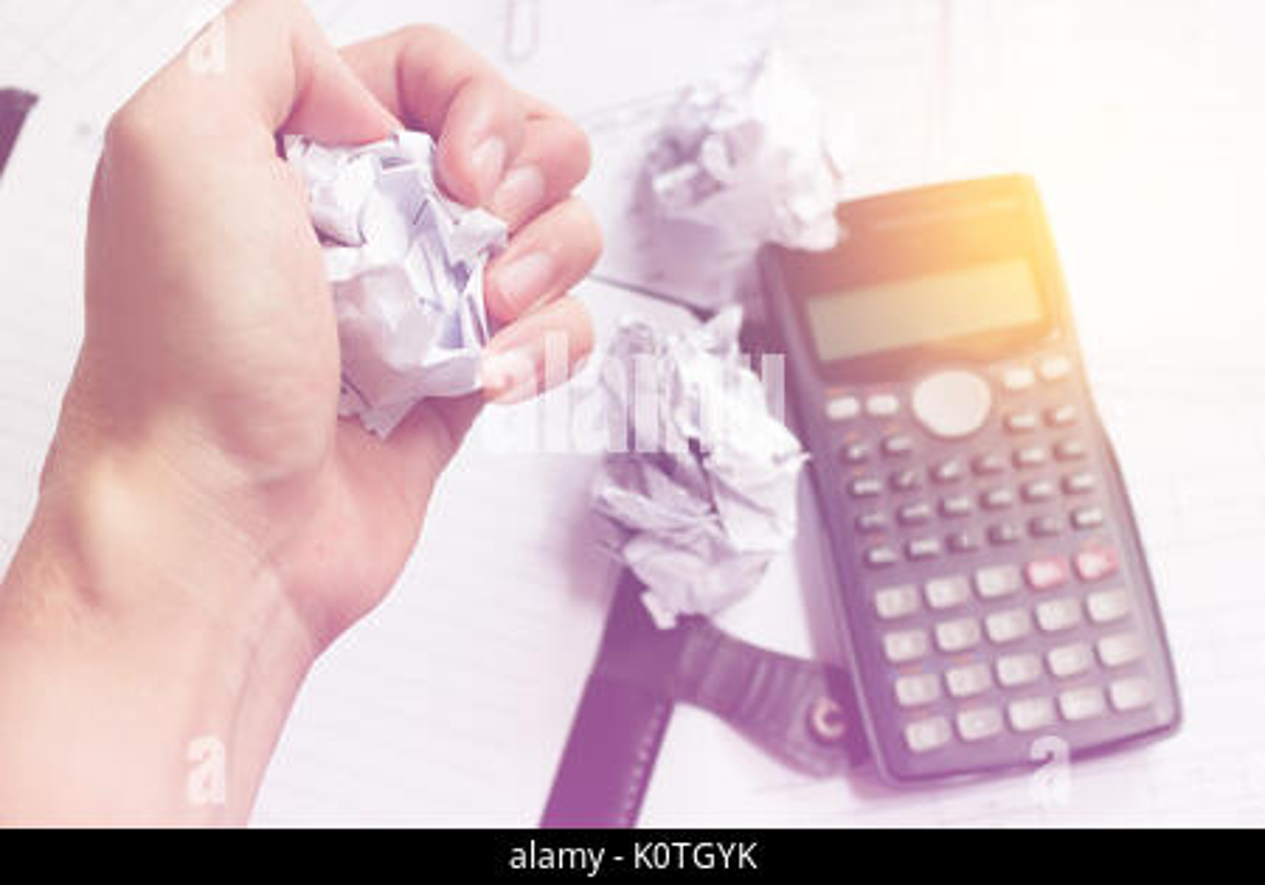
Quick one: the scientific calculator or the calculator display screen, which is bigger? The scientific calculator
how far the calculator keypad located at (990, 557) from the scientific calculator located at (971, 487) 0.019 metres
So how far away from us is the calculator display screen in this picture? 0.450 metres
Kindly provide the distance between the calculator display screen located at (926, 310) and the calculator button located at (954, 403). 0.025 metres
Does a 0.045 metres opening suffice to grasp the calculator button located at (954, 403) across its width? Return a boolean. True
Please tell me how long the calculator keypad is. 0.095 metres
